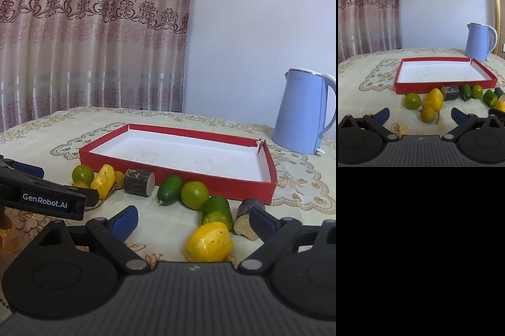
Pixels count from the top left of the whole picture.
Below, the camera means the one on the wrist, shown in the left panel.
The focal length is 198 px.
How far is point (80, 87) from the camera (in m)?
0.93
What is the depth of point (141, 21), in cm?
100.5
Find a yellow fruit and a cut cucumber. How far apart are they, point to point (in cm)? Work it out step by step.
Yellow fruit: pixel (208, 242), depth ≈ 15.6 cm
Cut cucumber: pixel (217, 212), depth ≈ 19.9 cm
Gap in the image plane ≈ 1.9 cm
Depth gap = 19.9 - 15.6 = 4.3 cm
Distance = sqrt(gap in the image plane^2 + depth gap^2) = sqrt(1.9^2 + 4.3^2) = 4.7 cm
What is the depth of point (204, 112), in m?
1.45
